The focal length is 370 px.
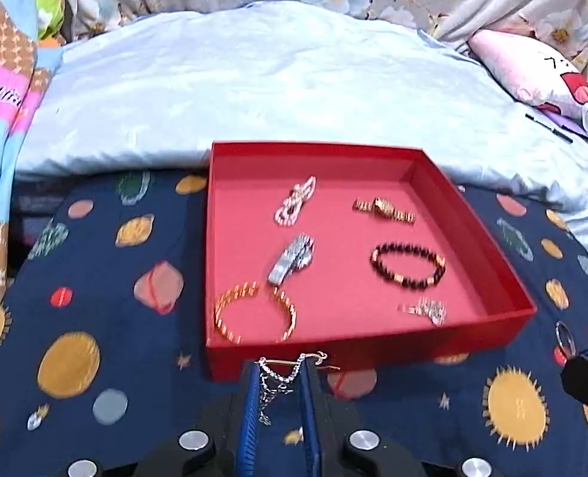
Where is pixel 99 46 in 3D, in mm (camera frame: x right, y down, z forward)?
(-440, -459, 684)

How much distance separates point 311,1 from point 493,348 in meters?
1.075

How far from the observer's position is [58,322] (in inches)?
9.42

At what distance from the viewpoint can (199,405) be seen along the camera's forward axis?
209mm

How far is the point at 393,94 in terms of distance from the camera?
601mm

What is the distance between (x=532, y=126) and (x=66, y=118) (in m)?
0.882

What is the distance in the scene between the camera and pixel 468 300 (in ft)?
0.984

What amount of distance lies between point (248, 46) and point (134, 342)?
2.313 ft

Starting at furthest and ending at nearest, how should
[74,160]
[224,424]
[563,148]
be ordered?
[563,148] > [74,160] > [224,424]

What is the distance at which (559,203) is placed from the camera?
46.9cm

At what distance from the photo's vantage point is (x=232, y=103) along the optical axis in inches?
18.41

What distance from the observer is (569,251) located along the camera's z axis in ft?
1.277

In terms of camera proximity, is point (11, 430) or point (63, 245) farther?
point (63, 245)

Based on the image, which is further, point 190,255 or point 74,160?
point 74,160

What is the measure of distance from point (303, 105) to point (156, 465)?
0.487 metres

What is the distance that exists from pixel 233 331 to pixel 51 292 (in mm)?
165

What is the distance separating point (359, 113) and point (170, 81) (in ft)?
0.956

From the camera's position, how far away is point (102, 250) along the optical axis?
302mm

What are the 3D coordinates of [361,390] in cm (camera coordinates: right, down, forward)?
(4.6, 10.0, 22.8)

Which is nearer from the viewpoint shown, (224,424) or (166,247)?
(224,424)

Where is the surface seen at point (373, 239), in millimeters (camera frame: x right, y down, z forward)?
(77, 0, 348)

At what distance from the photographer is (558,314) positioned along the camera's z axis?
301mm

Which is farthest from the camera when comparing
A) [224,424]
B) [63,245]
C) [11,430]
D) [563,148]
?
[563,148]
